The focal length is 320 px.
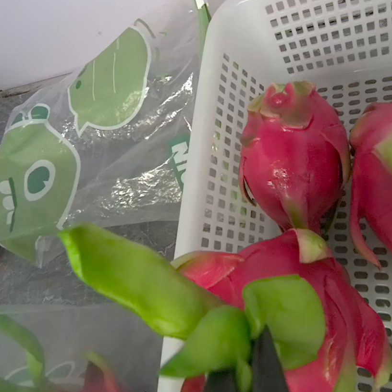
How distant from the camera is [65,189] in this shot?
13.88 inches

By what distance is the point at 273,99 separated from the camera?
0.227 metres

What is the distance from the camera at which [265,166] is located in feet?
0.725

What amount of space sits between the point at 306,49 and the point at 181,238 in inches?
8.03

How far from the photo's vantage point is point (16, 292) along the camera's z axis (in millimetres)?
505

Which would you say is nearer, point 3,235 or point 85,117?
point 85,117

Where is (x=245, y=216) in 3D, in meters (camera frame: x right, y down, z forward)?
(0.045, 0.016, 0.281)

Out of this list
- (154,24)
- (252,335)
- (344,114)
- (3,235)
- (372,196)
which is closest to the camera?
(252,335)

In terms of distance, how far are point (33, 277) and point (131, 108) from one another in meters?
0.299

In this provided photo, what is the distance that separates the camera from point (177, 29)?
0.319 m

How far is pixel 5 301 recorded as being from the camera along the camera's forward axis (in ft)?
1.687

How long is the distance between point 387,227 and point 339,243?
8.9 centimetres

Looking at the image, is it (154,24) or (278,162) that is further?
(154,24)

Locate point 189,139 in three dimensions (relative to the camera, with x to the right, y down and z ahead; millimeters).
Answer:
(-4, -50, 298)

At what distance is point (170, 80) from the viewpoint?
30.0 centimetres

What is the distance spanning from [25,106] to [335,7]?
35.8 cm

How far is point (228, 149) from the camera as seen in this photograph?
0.274 m

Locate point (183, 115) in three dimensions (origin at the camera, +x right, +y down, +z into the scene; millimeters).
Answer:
(-10, -70, 296)

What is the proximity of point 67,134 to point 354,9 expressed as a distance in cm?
29.9

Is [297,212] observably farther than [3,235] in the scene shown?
No

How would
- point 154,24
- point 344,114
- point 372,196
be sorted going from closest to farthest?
1. point 372,196
2. point 344,114
3. point 154,24

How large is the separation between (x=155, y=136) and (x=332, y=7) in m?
0.189

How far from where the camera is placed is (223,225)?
0.863 ft
